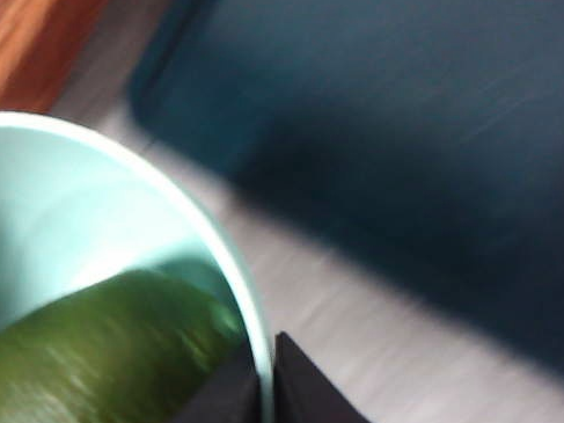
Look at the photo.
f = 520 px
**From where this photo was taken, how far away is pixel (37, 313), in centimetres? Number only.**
12.4

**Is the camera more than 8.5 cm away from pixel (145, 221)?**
Yes.

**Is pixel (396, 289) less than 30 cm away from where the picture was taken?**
Yes.

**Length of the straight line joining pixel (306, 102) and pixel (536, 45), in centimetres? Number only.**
9.7

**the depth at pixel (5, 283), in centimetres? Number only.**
16.0

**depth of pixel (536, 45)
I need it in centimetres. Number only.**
22.0

